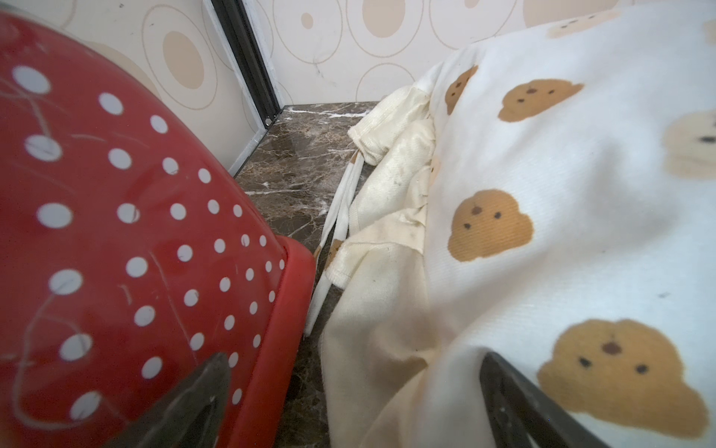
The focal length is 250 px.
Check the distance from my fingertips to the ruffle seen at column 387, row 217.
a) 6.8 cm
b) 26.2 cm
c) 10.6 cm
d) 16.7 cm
c
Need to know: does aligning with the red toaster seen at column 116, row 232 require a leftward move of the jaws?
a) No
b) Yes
b
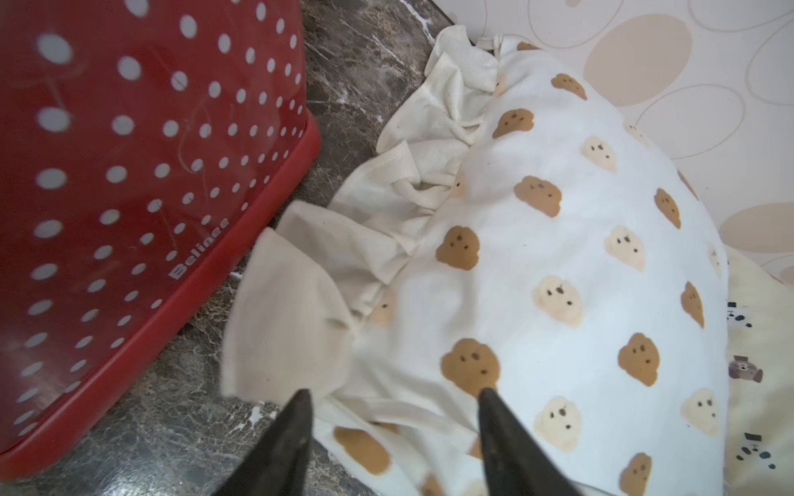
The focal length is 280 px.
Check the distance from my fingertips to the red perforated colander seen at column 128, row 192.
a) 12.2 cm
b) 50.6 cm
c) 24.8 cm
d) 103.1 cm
a
